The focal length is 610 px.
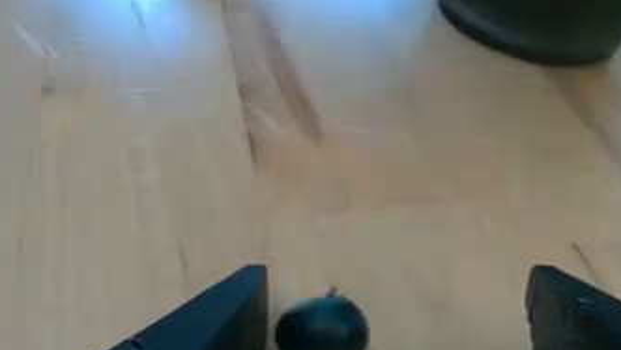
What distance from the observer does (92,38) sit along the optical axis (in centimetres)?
17.1

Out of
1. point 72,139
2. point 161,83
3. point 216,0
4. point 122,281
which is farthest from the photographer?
point 216,0

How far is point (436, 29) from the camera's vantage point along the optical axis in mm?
201

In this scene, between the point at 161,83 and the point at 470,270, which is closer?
the point at 470,270

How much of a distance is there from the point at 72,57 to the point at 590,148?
5.58 inches

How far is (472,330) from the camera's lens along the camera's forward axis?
11.4cm

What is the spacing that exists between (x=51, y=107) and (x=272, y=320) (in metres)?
0.08

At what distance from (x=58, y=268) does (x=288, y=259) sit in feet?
0.14

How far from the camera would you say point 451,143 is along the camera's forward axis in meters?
0.16

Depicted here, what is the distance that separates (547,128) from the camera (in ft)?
0.55

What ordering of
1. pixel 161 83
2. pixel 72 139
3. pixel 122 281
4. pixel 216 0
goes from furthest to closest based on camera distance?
pixel 216 0 > pixel 161 83 > pixel 72 139 > pixel 122 281

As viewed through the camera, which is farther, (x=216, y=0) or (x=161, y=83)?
(x=216, y=0)

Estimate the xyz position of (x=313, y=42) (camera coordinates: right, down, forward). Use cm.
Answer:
(0.1, -4.0, 18.5)

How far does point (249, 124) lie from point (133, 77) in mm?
34

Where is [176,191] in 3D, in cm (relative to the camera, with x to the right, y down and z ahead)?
(-2.9, 0.4, 13.3)

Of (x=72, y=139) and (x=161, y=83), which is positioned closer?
(x=72, y=139)

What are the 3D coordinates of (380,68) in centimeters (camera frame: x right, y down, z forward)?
(2.1, -3.1, 17.9)

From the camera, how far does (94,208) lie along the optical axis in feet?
0.41

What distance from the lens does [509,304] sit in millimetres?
120

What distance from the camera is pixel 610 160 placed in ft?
0.53

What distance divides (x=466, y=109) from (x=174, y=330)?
0.12m

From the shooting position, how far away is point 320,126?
0.15 metres
